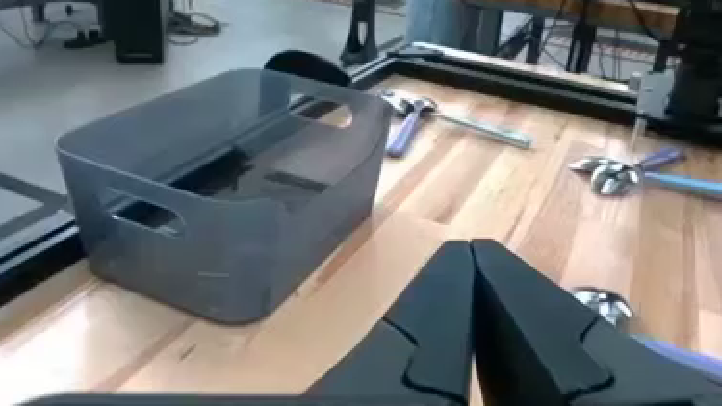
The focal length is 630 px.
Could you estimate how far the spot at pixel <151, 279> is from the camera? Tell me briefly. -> The spot at pixel <151, 279> sits about 36.5 centimetres away.
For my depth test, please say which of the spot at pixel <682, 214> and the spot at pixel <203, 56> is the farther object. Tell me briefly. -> The spot at pixel <203, 56>, it's more distant.
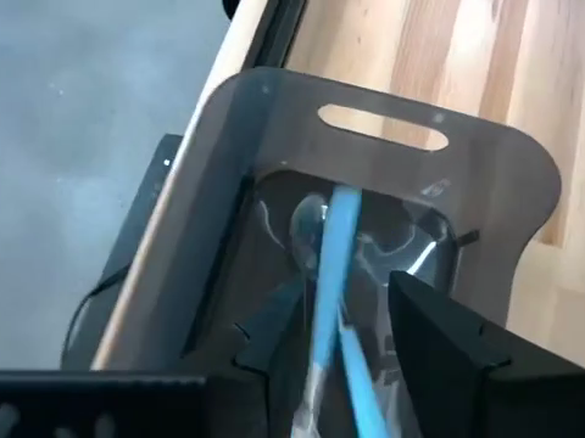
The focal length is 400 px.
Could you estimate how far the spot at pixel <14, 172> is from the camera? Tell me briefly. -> The spot at pixel <14, 172> sits about 111.9 centimetres away.
